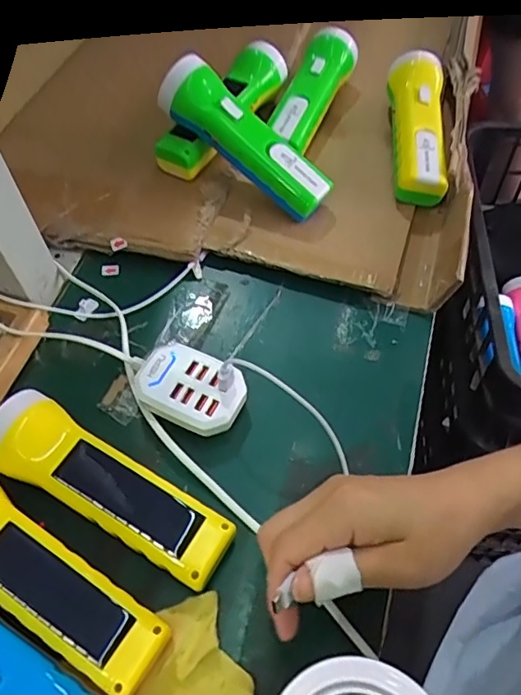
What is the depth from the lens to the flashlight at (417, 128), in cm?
52.4
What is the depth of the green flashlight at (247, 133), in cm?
47.3
